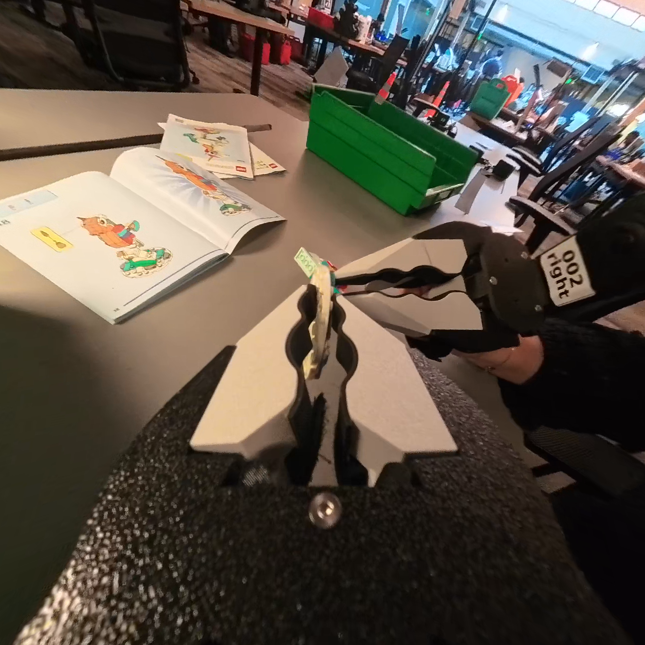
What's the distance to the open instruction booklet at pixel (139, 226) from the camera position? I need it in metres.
0.26
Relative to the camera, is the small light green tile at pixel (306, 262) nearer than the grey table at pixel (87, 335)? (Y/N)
N
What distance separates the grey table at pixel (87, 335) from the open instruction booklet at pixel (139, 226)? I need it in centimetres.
12
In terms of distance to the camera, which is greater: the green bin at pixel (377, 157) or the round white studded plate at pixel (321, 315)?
green bin
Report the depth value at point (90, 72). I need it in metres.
2.30
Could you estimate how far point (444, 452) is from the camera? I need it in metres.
0.06
